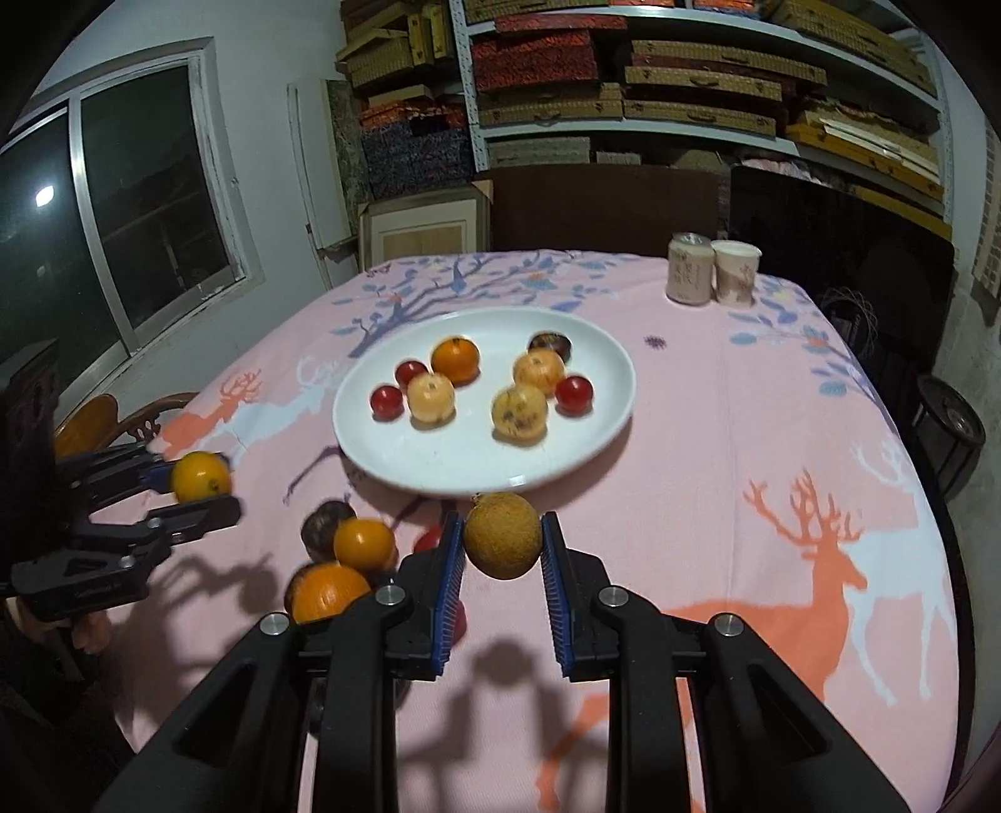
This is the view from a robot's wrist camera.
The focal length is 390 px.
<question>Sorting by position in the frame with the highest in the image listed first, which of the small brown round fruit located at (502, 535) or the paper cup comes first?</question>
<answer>the paper cup</answer>
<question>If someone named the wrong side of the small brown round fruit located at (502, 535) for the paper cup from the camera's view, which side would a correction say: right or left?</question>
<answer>right</answer>
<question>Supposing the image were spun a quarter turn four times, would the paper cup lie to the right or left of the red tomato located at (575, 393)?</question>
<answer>right</answer>
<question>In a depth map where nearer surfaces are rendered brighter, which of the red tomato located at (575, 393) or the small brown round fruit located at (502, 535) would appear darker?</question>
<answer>the red tomato</answer>
